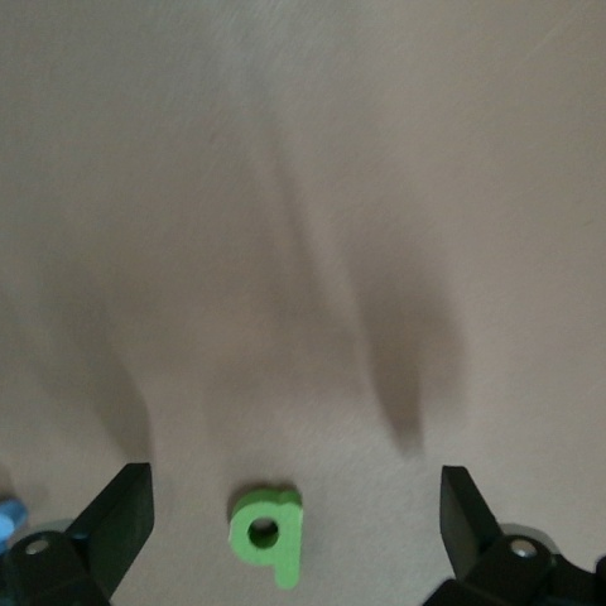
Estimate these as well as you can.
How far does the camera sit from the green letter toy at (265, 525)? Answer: 167 mm.
